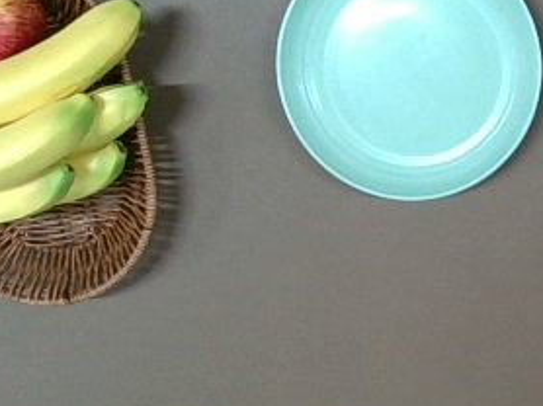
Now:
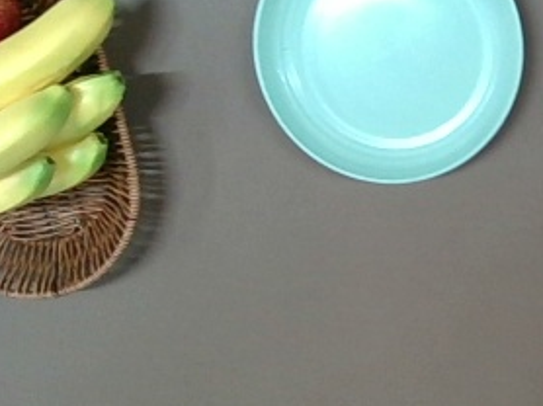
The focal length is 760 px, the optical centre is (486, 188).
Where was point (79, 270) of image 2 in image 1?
[91, 278]
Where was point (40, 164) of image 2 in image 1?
[60, 172]
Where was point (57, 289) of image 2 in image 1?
[69, 297]
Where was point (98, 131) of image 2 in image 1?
[118, 140]
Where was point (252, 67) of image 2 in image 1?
[274, 82]
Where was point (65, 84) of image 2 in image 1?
[89, 93]
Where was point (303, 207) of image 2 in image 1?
[318, 222]
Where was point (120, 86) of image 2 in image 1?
[142, 97]
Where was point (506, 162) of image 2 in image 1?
[521, 183]
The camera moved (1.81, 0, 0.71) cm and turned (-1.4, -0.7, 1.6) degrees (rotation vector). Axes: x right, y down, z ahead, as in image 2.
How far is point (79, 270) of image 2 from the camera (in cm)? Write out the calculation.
Same point in image 1: (91, 278)
Lens distortion: small
With the camera's turn undone = (91, 278) rotated by (1.4, 0.7, -1.6) degrees = (106, 269)
Parallax in x = 106 - 79 = 27 px
Pixels from centre = 106 - 486 = -380 px
Depth = (focal length · move right - pixels from centre · move ahead) / parallax = (760 · 1.81 - (-380) · 0.71) / 27 = (1375.6 - (-269.8)) / 27 = 1645.4 / 27 = 60.9 cm
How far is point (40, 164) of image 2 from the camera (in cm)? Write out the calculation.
Same point in image 1: (60, 172)
Lens distortion: small
With the camera's turn undone = (60, 172) rotated by (1.4, 0.7, -1.6) degrees = (71, 165)
Parallax in x = 71 - 40 = 31 px
Pixels from centre = 71 - 486 = -415 px
Depth = (focal length · move right - pixels from centre · move ahead) / parallax = (760 · 1.81 - (-415) · 0.71) / 31 = (1375.6 - (-294.65)) / 31 = 1670.25 / 31 = 53.9 cm
